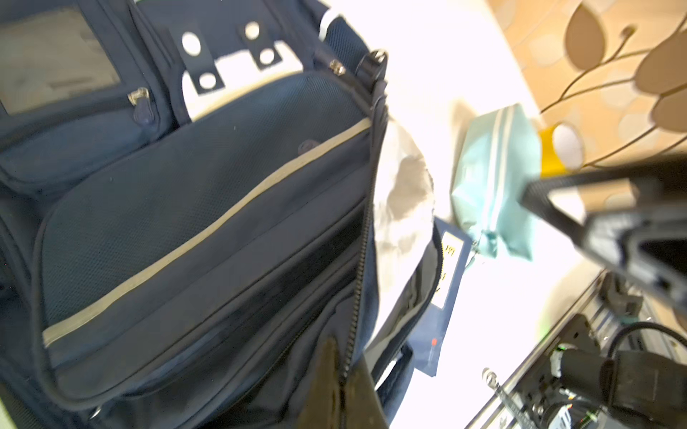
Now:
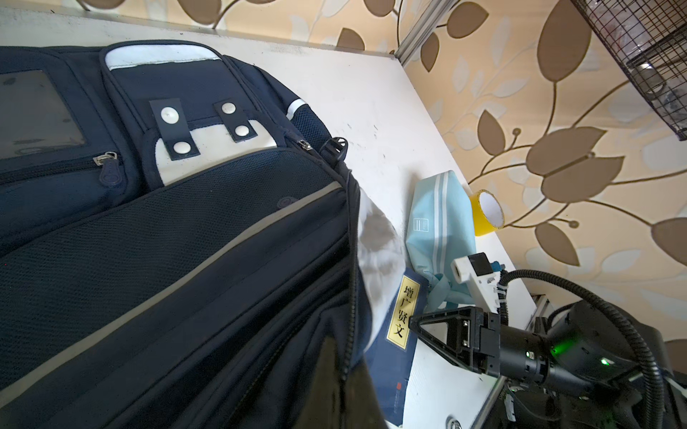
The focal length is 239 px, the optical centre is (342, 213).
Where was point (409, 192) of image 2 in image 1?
[460, 133]
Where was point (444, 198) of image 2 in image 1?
[505, 139]
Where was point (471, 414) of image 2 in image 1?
[510, 367]
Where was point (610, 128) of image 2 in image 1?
out of view
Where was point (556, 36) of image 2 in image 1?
out of view
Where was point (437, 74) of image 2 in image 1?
out of view
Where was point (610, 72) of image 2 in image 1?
out of view
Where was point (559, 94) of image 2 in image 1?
out of view
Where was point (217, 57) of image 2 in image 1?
out of view
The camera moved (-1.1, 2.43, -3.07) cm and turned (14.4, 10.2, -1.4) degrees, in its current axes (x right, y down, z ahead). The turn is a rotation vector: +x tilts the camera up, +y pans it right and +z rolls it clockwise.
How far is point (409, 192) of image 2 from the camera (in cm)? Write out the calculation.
Match in image 1: (460, 133)
Lens distortion: small
Corrected for the turn = (460, 133) rotated by (-14.4, -10.2, 1.4) degrees = (408, 201)
Shift in y = 201 − 192 = 9 px, too small to triangulate
Depth by eye ≈ 48.8 cm
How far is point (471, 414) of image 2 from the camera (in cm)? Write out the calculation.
Match in image 1: (510, 367)
Lens distortion: small, but non-square pixels can throw off triangulation
Depth by eye ≈ 36.7 cm
